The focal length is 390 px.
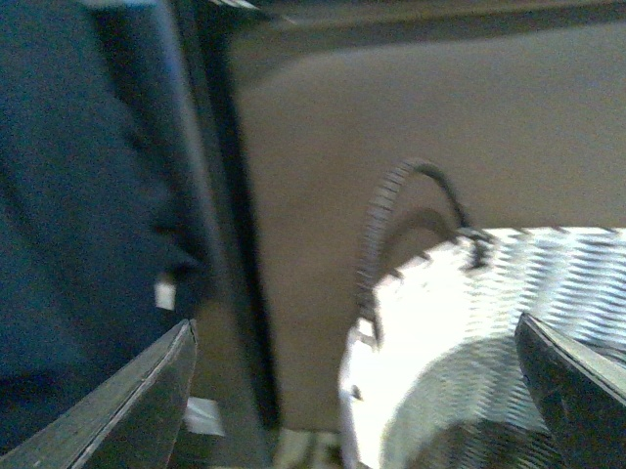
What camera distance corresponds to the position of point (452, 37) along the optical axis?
0.286 meters

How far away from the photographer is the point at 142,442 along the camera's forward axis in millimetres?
81

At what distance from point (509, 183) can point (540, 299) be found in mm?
119

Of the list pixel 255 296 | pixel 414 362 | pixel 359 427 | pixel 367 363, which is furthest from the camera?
pixel 255 296

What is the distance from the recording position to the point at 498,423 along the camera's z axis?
17.68 inches

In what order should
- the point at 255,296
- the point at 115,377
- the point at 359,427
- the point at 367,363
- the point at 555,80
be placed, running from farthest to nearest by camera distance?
1. the point at 255,296
2. the point at 555,80
3. the point at 367,363
4. the point at 359,427
5. the point at 115,377

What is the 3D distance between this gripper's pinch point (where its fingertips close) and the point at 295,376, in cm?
41.1

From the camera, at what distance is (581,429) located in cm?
7.8

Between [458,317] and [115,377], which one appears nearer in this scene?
[115,377]

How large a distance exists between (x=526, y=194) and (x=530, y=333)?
28.4 centimetres

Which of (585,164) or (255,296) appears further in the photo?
(255,296)

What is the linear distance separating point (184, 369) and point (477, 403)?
17.12 inches

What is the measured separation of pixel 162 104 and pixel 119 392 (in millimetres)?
286

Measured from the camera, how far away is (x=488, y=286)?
1.155ft

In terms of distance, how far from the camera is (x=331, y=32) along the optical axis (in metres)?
0.293

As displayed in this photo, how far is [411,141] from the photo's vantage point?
0.324 meters

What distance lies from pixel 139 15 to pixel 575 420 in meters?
0.336

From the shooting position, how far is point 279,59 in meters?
0.307

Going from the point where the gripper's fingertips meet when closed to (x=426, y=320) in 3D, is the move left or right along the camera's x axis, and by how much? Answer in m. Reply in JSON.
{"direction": "right", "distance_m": 0.089}

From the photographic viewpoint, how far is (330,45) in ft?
0.976

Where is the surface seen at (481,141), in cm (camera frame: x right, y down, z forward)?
(13.8, -8.1, 31.8)

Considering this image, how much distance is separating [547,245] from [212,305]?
0.324 m

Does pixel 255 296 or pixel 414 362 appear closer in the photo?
pixel 414 362

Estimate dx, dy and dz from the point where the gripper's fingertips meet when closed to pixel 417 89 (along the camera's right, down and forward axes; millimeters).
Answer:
(74, -140, 205)

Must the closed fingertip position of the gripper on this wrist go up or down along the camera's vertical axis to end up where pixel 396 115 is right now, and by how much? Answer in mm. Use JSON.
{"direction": "up", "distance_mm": 123}

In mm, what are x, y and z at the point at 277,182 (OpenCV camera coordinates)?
(-33, -52, 359)

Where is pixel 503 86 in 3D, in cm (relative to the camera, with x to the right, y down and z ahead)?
(14.6, -11.8, 29.8)
